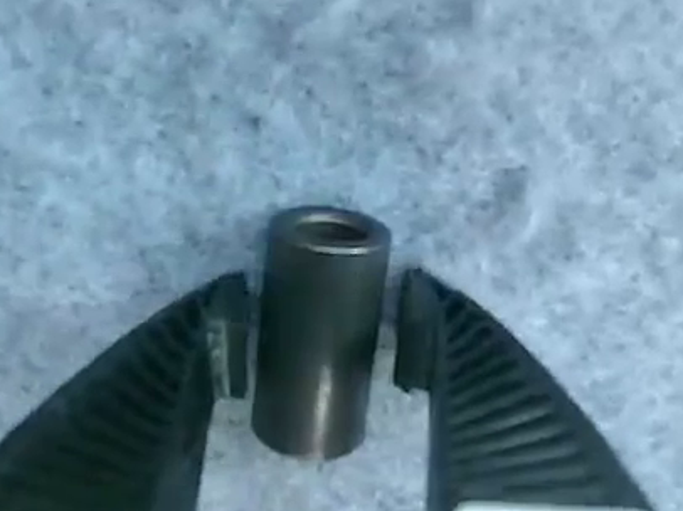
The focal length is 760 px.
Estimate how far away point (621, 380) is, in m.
0.130
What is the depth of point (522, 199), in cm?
12.1
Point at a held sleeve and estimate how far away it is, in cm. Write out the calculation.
Position in the image: (323, 338)
Edge pixels: (305, 458), (331, 207)
Span in the image = sqrt((331 - 305)**2 + (458 - 207)**2) = 252 px
True span ~ 3.8 cm
Depth = focal length * true span / span in the image = 760 * 3.8 / 252 = 11.5 cm
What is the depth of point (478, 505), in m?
0.081
